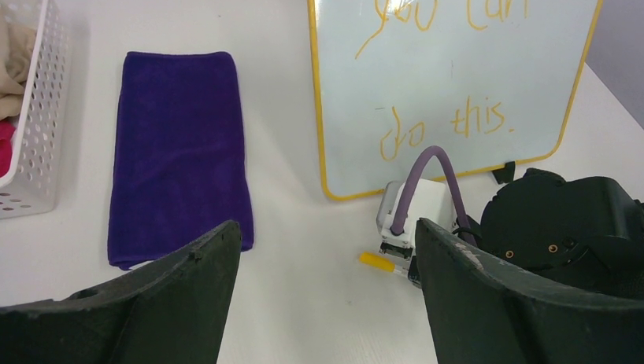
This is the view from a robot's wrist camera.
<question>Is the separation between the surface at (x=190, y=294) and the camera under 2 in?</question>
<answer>No</answer>
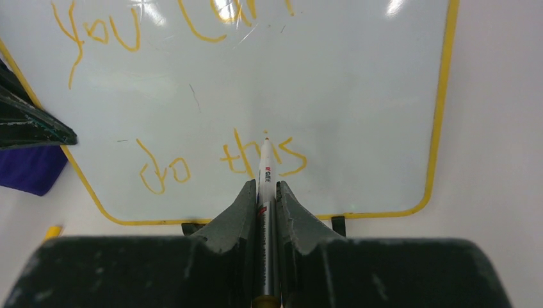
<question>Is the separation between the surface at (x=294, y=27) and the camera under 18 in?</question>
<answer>Yes</answer>
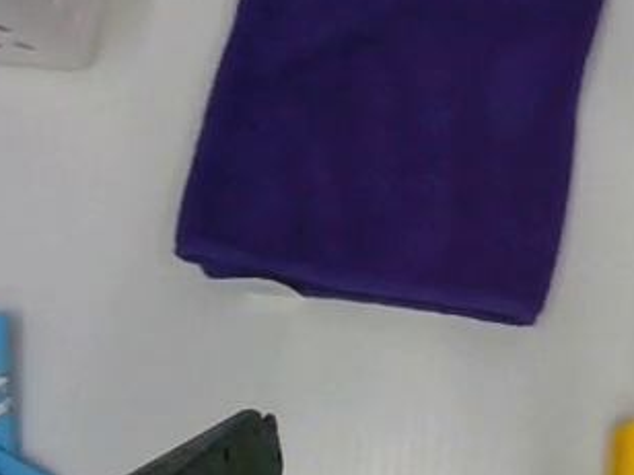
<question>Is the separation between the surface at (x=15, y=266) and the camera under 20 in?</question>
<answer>Yes</answer>
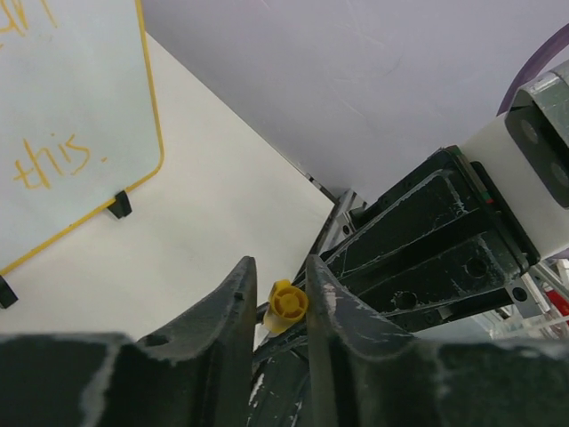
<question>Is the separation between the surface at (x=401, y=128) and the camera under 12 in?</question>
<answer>No</answer>
